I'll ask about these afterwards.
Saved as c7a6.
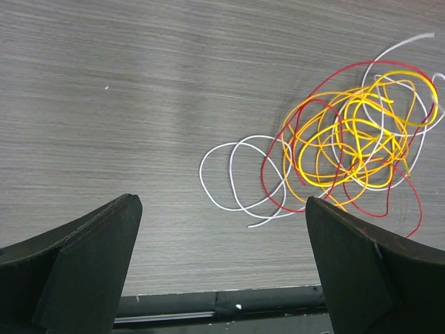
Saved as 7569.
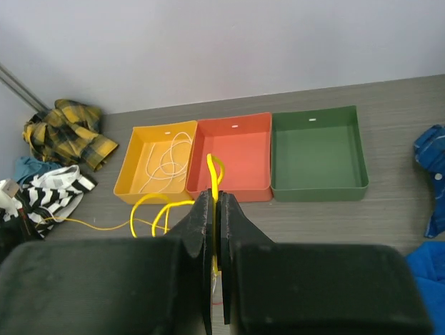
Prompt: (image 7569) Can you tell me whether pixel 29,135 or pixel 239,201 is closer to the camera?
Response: Pixel 239,201 is closer.

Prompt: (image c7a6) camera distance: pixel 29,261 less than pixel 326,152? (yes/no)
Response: yes

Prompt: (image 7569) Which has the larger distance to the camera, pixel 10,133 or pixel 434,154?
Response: It's pixel 10,133.

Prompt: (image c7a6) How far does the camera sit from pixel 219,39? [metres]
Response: 0.287 metres.

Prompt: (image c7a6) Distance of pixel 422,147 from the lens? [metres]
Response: Roughly 0.377 metres.

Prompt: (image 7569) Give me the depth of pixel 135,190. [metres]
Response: About 0.711 metres from the camera.

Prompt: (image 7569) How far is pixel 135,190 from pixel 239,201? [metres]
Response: Roughly 0.275 metres in a straight line.

